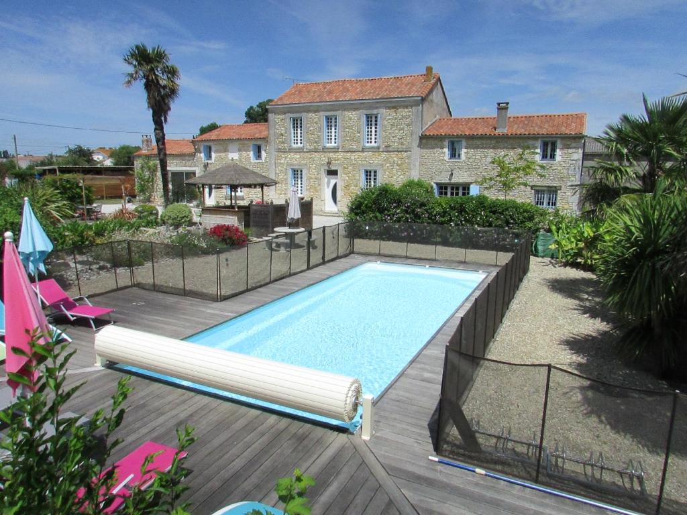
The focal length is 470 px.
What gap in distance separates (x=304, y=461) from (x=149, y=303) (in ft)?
22.2

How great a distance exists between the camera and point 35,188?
47.7 feet

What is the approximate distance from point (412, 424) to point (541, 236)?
1349 cm

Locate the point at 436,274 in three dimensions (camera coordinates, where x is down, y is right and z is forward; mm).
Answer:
(546, 2966, 14883)

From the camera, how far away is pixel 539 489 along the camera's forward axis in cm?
448

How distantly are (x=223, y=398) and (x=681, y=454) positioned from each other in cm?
510

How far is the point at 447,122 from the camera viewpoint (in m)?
26.2

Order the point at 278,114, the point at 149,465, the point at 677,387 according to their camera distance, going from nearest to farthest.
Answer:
1. the point at 149,465
2. the point at 677,387
3. the point at 278,114

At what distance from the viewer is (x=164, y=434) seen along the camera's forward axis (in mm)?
5289

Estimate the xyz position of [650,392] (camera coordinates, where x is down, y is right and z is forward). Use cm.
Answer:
(117, 265, 403)

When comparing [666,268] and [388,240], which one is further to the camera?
[388,240]

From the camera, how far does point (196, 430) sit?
5.36m

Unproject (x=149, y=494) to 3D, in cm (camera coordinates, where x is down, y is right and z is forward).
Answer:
(94, -77, 185)

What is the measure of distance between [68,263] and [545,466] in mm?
9984

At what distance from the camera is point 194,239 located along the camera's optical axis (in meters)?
16.1

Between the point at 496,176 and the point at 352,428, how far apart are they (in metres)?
20.7

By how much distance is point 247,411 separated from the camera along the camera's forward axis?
5871 mm

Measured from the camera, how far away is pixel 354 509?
421 cm

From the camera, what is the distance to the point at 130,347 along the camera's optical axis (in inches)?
255

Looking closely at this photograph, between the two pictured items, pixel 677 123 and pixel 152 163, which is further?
pixel 152 163

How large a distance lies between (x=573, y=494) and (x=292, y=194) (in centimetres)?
1444

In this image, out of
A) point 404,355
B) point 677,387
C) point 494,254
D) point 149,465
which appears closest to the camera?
point 149,465

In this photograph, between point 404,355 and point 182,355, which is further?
point 404,355
